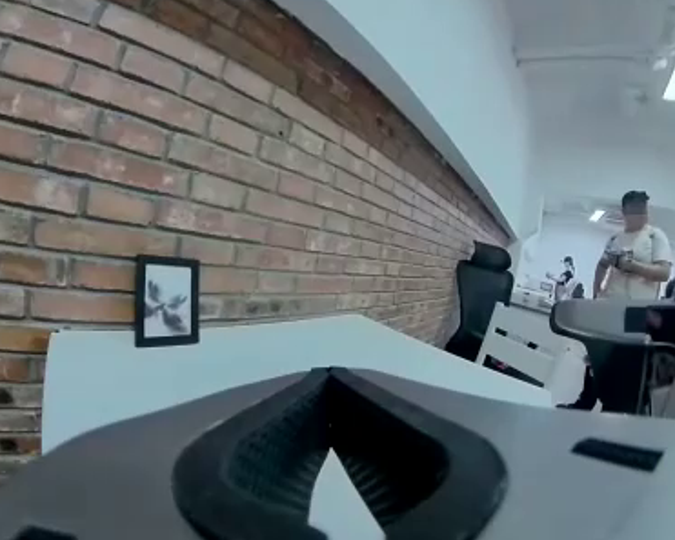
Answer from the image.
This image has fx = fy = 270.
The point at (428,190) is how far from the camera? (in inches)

About 44.5 inches.

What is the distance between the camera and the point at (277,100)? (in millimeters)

About 509 millimeters.

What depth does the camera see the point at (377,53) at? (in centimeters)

About 50.4 centimeters.

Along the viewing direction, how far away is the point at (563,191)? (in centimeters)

About 270.8 centimeters.

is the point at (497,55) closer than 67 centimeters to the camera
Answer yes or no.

No.

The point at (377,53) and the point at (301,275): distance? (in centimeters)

About 56.9 centimeters.

